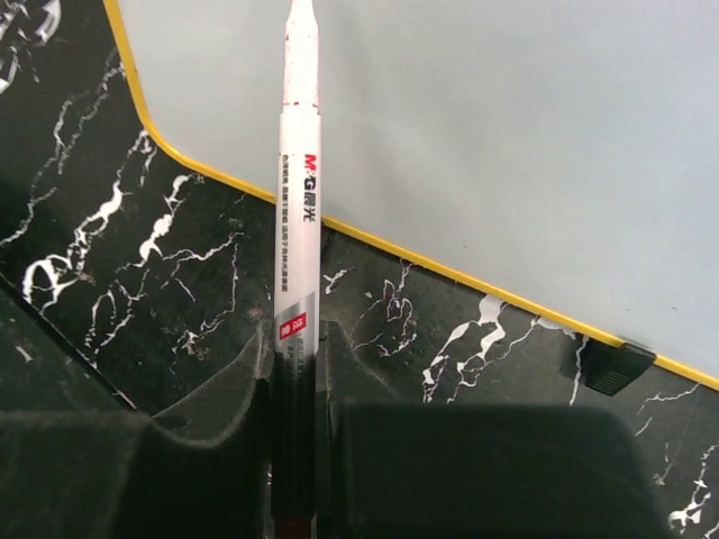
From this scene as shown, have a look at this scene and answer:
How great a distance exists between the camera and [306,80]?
10.8cm

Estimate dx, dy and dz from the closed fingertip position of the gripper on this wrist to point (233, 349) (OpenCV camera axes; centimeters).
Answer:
(-5.1, 2.5, 11.3)

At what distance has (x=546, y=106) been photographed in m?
0.15

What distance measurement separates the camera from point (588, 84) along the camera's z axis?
138mm

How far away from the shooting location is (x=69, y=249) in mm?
271

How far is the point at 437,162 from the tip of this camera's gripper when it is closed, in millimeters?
80

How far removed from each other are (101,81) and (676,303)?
0.30 metres

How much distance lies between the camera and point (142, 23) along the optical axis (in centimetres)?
18.1

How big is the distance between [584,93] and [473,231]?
0.234 ft

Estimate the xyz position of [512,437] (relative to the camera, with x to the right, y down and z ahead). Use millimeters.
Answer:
(10, 11, 33)

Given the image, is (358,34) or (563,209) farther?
(563,209)

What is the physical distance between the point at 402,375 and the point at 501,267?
0.258 feet

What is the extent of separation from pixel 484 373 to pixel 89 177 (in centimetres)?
24.3

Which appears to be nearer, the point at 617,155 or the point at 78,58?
the point at 617,155

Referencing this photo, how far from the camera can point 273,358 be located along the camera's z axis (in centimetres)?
10.5

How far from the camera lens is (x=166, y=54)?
18.8 centimetres

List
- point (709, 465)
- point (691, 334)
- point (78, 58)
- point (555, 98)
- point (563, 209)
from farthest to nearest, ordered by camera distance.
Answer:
point (78, 58), point (709, 465), point (691, 334), point (563, 209), point (555, 98)

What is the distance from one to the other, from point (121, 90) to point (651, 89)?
0.26 m

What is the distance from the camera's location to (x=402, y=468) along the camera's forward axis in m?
0.03

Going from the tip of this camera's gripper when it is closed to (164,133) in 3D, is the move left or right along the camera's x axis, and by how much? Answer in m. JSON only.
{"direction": "left", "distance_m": 0.077}

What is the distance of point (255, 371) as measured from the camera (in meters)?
0.10

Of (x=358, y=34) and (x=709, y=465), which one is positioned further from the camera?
(x=709, y=465)

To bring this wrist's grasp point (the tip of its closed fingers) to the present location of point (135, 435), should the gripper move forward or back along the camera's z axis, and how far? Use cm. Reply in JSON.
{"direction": "back", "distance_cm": 11.6}

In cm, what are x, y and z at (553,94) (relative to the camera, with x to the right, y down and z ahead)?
(5.5, -5.0, 14.4)

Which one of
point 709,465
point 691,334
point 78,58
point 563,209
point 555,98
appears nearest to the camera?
point 555,98

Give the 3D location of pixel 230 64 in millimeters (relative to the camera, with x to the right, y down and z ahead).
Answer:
(-49, -77, 180)
